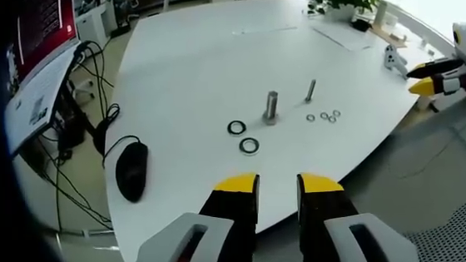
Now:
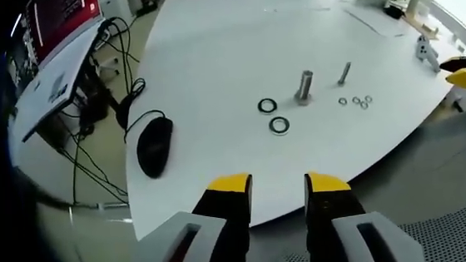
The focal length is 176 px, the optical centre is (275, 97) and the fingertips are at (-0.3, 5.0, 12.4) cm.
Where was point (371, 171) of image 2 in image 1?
[346, 182]
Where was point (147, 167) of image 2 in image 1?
[127, 192]
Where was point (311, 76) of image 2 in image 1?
[276, 96]
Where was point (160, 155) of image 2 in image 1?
[138, 180]
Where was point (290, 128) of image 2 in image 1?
[260, 147]
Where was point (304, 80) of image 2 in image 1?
[270, 100]
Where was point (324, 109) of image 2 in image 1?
[293, 127]
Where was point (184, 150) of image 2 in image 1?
[160, 174]
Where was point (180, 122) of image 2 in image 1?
[154, 147]
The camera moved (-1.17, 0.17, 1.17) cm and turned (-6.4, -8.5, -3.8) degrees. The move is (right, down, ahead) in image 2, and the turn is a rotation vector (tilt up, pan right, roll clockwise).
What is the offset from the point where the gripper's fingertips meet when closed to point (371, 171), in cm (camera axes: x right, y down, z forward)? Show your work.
Match in image 1: (346, 182)
Lens distortion: too large to triangulate
Depth ≈ 24.6 cm
Right of the camera ≈ 16.1 cm
Down from the camera ≈ 12.5 cm
From the fingertips = (right, down, depth) - fingertips = (16.1, 12.5, 24.6) - (-0.3, 5.0, 12.4) = (16.4, 7.5, 12.2) cm
Would the fingertips close on that exact spot? no
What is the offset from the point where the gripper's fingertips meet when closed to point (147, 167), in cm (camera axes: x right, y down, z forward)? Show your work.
Match in image 1: (127, 192)
Lens distortion: too large to triangulate
Depth ≈ 20.6 cm
Right of the camera ≈ -20.1 cm
Down from the camera ≈ 11.0 cm
From the fingertips = (right, down, depth) - fingertips = (-20.1, 11.0, 20.6) - (-0.3, 5.0, 12.4) = (-19.8, 6.0, 8.2) cm
Would the fingertips close on that exact spot? no
